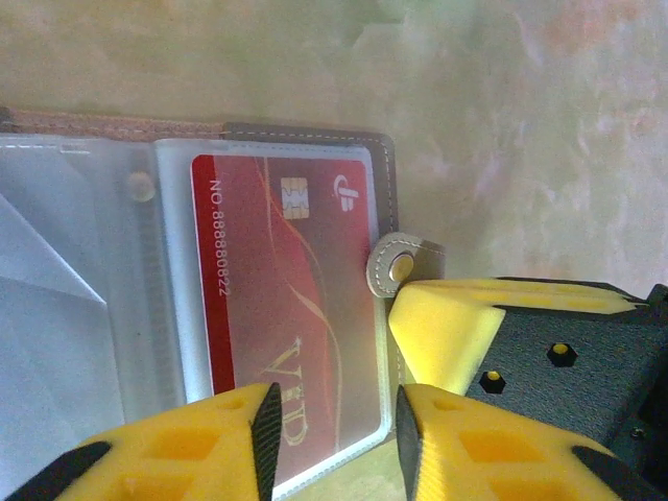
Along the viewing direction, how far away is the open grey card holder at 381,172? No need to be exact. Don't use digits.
one hundred forty millimetres

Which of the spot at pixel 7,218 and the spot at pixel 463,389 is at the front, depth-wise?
the spot at pixel 7,218

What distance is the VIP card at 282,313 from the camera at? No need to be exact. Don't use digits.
one hundred twelve millimetres

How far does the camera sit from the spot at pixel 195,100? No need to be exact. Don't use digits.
one hundred four millimetres

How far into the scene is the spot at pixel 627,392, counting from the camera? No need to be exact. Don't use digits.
ninety-one millimetres

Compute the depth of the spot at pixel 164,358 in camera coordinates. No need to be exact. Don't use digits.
ninety-three millimetres

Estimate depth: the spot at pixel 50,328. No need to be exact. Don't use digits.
eighty-one millimetres

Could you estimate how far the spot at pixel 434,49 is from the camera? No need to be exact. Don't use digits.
one hundred fifty-four millimetres

